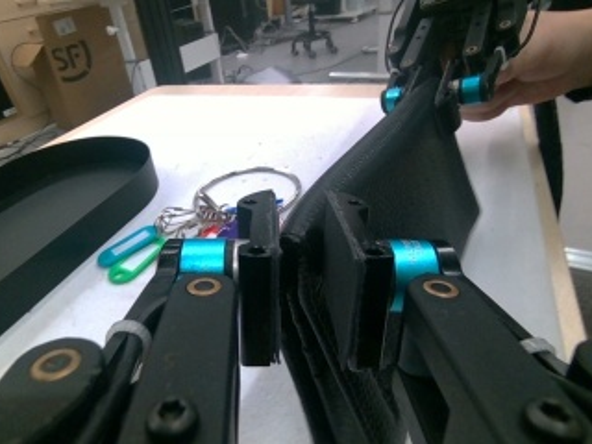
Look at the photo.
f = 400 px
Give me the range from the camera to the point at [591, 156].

169.5 centimeters

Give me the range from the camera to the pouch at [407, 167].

18.5 centimeters

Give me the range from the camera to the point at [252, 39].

368.3 centimeters

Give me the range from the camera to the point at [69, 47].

210.5 centimeters

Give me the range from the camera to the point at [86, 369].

5.2 centimeters

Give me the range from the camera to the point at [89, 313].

23.4 centimeters

